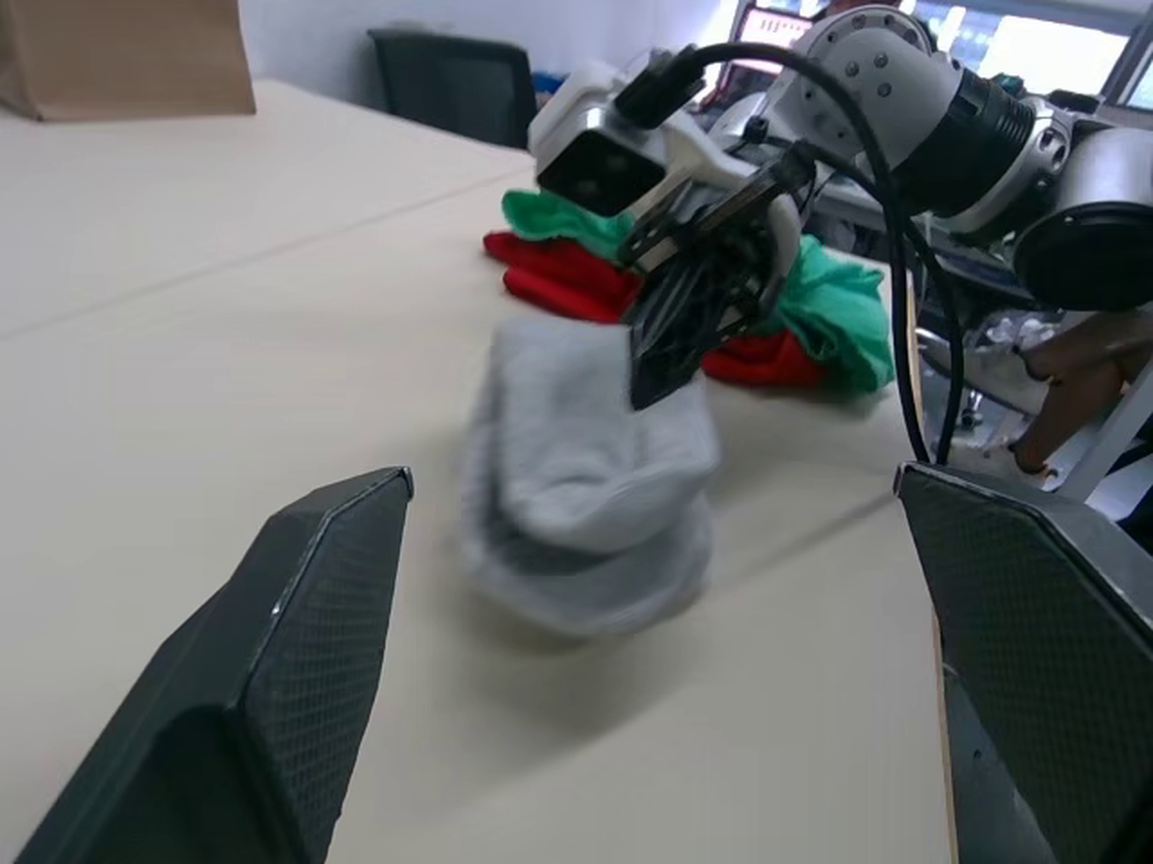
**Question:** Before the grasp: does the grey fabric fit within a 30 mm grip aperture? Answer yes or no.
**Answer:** No

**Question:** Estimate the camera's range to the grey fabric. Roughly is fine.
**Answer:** The grey fabric is at a depth of 189 mm.

